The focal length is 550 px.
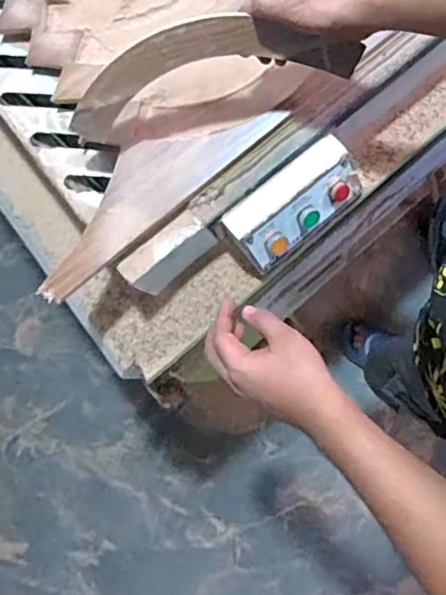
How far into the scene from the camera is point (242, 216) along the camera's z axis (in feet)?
2.29

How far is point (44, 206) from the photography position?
84.3 centimetres

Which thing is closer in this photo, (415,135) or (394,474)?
(394,474)

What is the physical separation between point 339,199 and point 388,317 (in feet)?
2.82

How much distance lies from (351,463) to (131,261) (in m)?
0.35

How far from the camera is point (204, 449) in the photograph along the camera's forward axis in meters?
1.56

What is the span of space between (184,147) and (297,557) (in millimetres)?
1189

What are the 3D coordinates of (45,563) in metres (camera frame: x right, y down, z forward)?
(-0.427, 0.641, 1.609)

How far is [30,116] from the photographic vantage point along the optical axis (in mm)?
744

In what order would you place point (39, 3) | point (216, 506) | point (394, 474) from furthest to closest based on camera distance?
point (216, 506) → point (39, 3) → point (394, 474)

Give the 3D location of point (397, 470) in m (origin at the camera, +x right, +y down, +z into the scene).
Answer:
(0.154, 0.144, 0.496)

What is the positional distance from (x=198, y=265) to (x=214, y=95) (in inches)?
9.27

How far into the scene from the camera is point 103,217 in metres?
0.70

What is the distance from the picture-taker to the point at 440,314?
515mm

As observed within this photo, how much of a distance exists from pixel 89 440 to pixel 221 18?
1.30 meters

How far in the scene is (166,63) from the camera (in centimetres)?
58.9

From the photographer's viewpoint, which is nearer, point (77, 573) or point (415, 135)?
point (415, 135)

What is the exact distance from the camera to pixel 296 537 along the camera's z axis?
1.52 meters

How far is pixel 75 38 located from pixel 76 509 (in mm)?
1253

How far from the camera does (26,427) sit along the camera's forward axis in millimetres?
1654

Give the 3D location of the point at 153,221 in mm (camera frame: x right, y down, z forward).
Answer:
(-81, -98, 685)

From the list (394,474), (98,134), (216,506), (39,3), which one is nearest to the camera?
(394,474)
